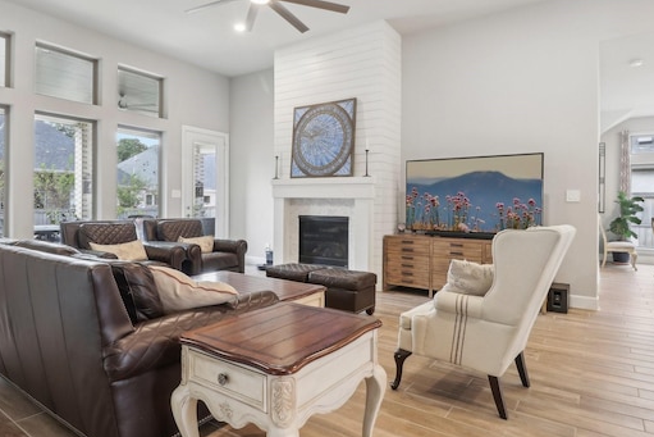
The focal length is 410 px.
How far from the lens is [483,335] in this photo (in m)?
2.20

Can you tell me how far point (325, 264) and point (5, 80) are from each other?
4.67 m

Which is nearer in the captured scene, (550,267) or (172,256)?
(550,267)

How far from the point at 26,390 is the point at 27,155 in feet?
13.4

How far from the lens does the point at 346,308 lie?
3.75 m

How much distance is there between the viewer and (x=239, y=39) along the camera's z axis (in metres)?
6.07

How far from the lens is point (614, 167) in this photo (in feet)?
28.8

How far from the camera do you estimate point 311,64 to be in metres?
6.03

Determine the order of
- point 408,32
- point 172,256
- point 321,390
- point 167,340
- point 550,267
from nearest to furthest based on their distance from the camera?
point 321,390
point 167,340
point 550,267
point 172,256
point 408,32

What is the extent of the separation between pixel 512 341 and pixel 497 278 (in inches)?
13.1

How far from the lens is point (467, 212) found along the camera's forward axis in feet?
16.6

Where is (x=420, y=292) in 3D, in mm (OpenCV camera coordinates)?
(1214, 972, 5310)

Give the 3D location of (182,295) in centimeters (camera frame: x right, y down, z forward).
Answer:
(-65, 34, 181)

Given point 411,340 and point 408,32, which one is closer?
point 411,340

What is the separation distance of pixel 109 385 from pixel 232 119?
6929mm

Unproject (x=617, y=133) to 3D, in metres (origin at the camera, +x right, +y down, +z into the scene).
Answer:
(6.15, -1.78, 8.80)

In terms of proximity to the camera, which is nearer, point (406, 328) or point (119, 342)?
point (119, 342)

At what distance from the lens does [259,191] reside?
7451 mm

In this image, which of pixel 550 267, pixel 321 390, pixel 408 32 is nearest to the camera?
pixel 321 390

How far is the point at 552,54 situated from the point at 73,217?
6558mm

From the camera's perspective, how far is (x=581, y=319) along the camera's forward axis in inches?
161

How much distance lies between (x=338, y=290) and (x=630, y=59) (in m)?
4.82

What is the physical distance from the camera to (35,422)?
2.00 meters
